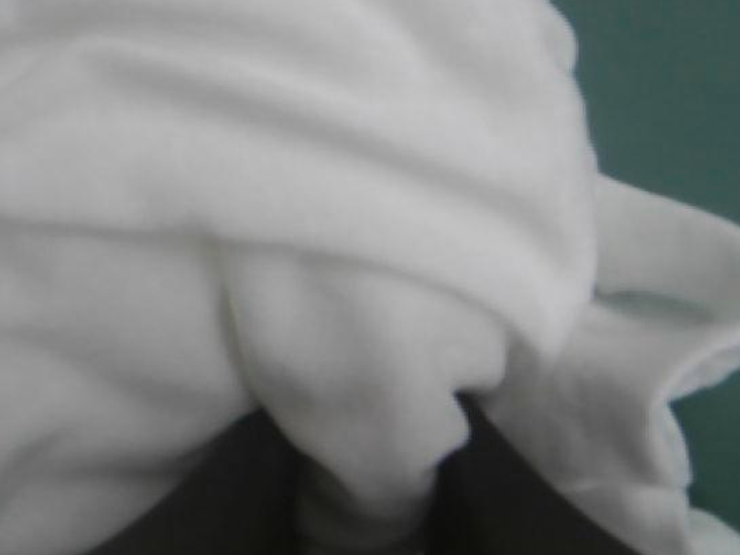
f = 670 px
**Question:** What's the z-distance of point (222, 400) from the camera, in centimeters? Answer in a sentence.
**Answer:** From the viewpoint of this photo, point (222, 400) is 9.5 cm away.

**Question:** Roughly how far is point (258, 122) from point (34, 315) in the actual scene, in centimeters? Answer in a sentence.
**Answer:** Point (258, 122) and point (34, 315) are 4.0 cm apart.

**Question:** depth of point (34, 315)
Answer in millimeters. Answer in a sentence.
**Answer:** Measured from the camera, point (34, 315) is 90 mm away.

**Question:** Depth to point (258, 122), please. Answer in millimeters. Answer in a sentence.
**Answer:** Relative to the camera, point (258, 122) sits at a depth of 84 mm.

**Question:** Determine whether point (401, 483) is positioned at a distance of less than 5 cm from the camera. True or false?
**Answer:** false

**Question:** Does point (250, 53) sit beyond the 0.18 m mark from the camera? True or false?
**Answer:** false

